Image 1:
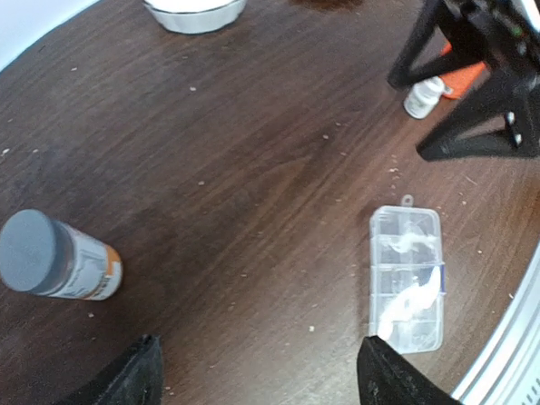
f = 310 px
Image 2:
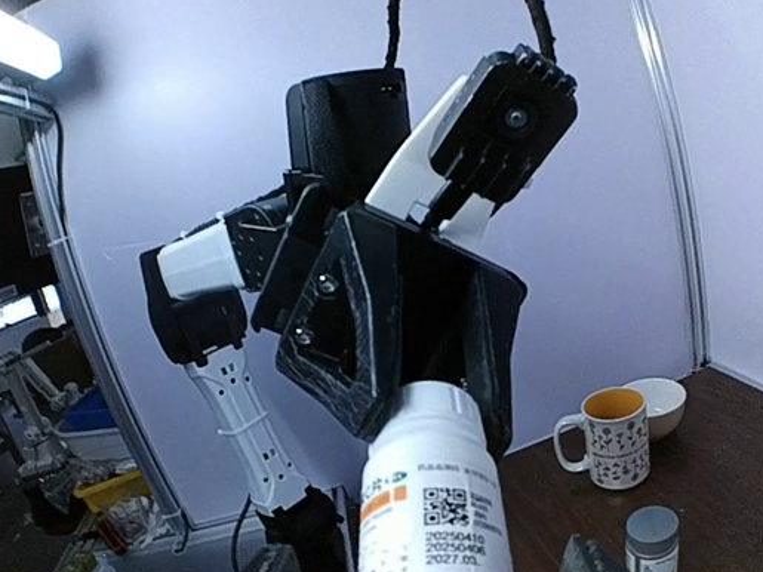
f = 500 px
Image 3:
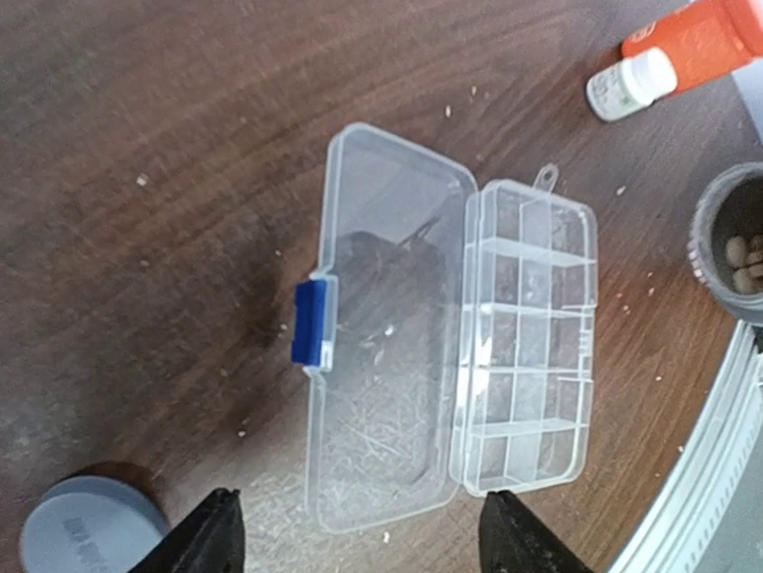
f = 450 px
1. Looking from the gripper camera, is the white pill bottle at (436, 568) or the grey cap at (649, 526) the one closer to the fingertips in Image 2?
the white pill bottle
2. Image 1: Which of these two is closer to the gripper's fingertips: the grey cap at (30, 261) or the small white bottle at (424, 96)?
the grey cap
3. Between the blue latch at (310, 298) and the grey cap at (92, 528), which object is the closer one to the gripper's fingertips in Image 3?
the blue latch
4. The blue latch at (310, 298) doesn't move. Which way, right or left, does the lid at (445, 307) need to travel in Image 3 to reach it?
left
